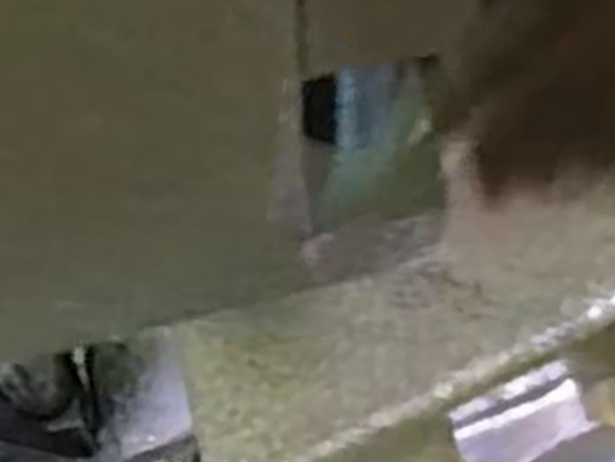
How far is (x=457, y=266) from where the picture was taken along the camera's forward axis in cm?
15.9

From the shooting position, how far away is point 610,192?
0.142 m

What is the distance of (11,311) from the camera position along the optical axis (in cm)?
11.8

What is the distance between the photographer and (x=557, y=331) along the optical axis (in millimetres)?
146

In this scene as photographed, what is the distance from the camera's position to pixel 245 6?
8.9cm

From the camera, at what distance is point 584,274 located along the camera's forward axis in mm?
144

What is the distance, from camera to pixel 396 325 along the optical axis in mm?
166
